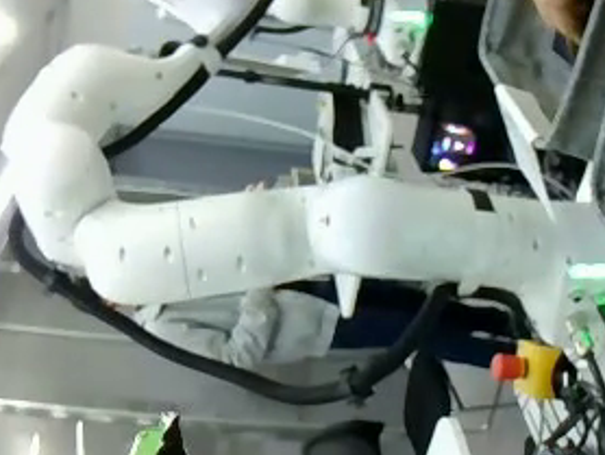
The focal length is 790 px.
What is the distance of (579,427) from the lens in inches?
35.62

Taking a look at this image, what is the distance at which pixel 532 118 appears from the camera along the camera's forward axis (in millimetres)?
697

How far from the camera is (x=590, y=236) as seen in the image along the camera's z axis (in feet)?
2.661

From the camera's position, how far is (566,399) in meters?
0.904

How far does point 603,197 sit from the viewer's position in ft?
1.767

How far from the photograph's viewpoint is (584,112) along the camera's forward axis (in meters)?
0.564

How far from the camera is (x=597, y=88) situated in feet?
1.821

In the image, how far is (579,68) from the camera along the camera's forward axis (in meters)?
0.553

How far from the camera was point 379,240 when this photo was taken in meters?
0.773
